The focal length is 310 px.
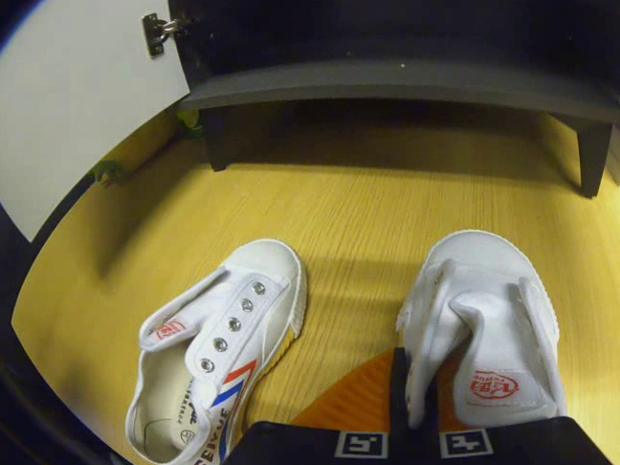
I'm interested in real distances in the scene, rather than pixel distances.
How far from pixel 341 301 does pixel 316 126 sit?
1.027 feet

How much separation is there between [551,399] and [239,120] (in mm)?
483

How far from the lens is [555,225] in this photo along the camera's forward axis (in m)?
0.224

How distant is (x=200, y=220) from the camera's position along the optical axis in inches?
14.02

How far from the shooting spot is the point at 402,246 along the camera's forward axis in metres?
0.261

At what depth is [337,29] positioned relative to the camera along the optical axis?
0.409m

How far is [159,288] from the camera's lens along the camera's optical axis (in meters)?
0.300

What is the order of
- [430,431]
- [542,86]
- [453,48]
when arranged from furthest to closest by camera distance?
[453,48] → [542,86] → [430,431]

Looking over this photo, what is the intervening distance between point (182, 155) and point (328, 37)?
32.9 cm

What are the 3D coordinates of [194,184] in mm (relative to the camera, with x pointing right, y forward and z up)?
(-170, 414, 73)

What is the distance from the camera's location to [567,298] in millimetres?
177

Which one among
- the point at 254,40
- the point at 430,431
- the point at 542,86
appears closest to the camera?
the point at 430,431

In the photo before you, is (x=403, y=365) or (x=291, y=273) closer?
(x=403, y=365)

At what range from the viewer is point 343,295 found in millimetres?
245

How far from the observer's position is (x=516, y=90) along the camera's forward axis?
17.5 cm

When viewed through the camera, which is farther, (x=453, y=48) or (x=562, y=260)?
(x=453, y=48)

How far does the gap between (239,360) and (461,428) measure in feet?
0.444

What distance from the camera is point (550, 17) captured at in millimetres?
234

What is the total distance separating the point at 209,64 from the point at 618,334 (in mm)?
565

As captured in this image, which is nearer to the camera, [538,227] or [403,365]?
[403,365]

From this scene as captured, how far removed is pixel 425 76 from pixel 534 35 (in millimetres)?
293

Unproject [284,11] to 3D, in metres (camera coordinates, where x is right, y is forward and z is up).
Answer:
(-0.086, 0.405, 0.425)

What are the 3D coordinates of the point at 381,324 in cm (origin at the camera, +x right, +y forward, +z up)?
(5.0, 21.8, -8.0)
